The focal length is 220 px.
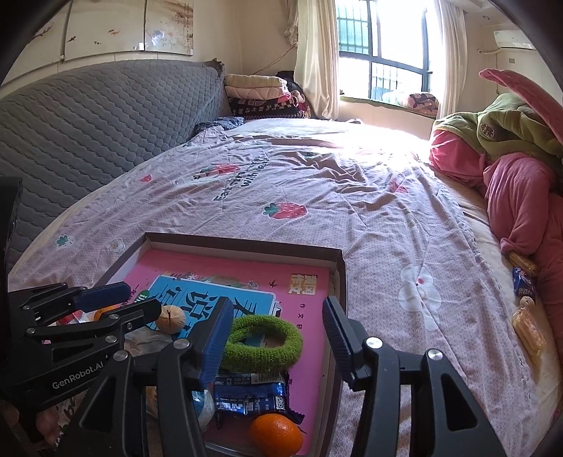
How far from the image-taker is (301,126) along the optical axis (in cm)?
115.0

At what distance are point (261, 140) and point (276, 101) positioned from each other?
105.0cm

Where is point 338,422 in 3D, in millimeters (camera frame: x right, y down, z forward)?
(48, 142, 126)

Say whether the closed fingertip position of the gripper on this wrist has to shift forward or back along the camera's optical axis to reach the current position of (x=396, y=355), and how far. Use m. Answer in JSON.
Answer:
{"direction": "back", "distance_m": 0.062}

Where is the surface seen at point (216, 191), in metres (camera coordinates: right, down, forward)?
(-0.138, -0.120, 0.452)

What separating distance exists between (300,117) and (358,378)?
75.12 inches

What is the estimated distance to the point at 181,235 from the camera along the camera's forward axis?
0.294 meters

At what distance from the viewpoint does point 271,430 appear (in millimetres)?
98

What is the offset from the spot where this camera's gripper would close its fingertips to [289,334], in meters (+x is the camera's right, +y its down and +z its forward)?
(0.007, 0.036, 0.039)

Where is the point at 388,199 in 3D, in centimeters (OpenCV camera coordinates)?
(22.2, -9.5, 39.4)

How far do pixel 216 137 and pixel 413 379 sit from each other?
40.94 inches

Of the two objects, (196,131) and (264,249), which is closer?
(264,249)

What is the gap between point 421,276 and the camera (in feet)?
0.800

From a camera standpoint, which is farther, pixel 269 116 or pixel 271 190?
pixel 269 116

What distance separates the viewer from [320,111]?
2050mm

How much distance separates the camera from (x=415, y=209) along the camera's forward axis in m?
0.367

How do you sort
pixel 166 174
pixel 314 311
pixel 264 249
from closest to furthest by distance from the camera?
1. pixel 314 311
2. pixel 264 249
3. pixel 166 174

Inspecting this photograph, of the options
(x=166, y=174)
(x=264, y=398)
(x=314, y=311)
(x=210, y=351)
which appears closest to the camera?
(x=210, y=351)

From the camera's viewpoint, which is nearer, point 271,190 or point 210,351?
point 210,351

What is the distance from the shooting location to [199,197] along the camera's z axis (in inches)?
17.13

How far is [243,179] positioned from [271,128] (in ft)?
2.534

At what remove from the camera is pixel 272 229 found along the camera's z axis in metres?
0.342

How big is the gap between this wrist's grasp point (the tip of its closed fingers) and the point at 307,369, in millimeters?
82

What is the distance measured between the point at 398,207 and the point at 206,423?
43.7cm

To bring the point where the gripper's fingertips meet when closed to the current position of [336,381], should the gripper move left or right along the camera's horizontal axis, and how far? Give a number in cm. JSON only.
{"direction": "right", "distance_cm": 4.1}

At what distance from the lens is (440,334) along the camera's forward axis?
175 millimetres

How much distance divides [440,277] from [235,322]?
27.3 cm
